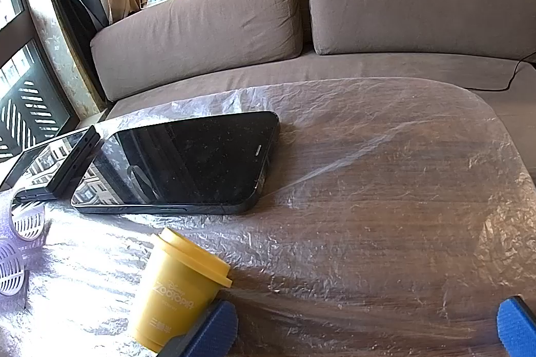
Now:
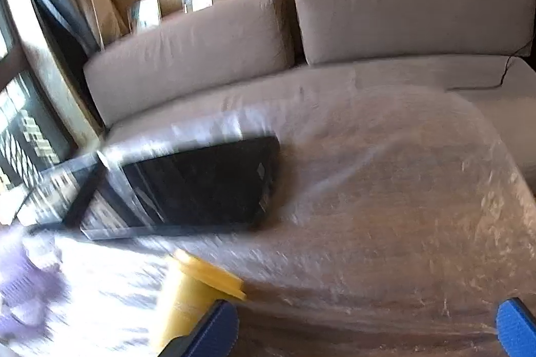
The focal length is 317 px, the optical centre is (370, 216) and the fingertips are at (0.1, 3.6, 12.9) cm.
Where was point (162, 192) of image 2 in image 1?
[157, 167]
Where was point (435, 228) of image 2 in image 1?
[438, 224]
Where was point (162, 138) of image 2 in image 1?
[161, 112]
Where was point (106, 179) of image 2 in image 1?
[102, 151]
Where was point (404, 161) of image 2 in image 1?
[409, 153]
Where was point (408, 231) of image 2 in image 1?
[409, 226]
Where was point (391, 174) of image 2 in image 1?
[395, 166]
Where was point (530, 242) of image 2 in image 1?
out of view
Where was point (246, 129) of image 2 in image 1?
[247, 107]
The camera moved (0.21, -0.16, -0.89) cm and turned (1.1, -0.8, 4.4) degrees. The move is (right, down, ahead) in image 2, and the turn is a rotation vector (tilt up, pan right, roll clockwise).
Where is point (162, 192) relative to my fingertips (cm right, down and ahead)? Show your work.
In image 1: (157, 167)
Lens distortion: too large to triangulate
Estimated depth ≈ 16.7 cm
Right of the camera ≈ -13.0 cm
Down from the camera ≈ -1.5 cm
From the fingertips = (right, down, depth) - fingertips = (-13.0, -1.5, 16.7) - (0.1, 3.6, 12.9) = (-13.1, -5.1, 3.8) cm
Would closing now pinch that exact spot? no
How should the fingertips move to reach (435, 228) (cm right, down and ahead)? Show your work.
In image 1: (438, 224)
Lens distortion: small
With the camera's turn undone = (438, 224) rotated by (-1.1, 0.8, -4.4) degrees = (443, 225)
Shift in x = 443 - 435 = 8 px, too small to triangulate
Estimated depth ≈ 14.6 cm
Right of the camera = (x - centre x) · depth / focal length = (435 - 370) · 14.6 / 317 = 3.0 cm
Down from the camera = (y - centre y) · depth / focal length = (228 - 216) · 14.6 / 317 = 0.6 cm
From the fingertips = (right, down, depth) - fingertips = (3.0, 0.6, 14.6) - (0.1, 3.6, 12.9) = (2.9, -3.0, 1.7) cm
Would closing now pinch that exact spot? no
